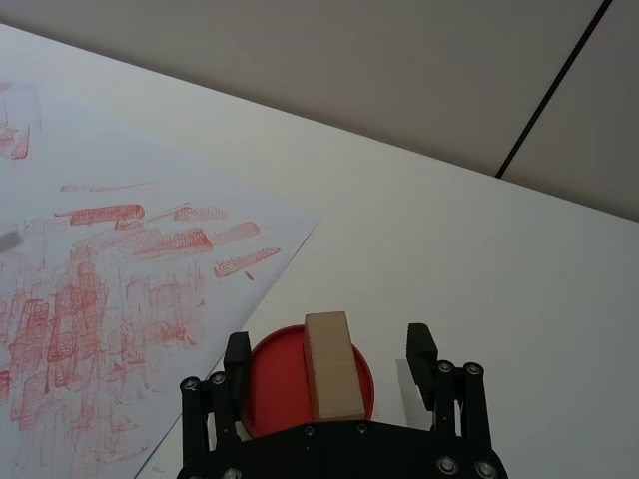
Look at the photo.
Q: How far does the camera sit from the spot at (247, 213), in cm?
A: Approx. 26.4 cm
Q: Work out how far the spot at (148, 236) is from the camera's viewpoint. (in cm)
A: Approx. 24.3 cm
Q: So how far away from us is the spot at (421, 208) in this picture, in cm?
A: Approx. 28.4 cm
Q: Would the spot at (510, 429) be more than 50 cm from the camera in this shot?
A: Nope
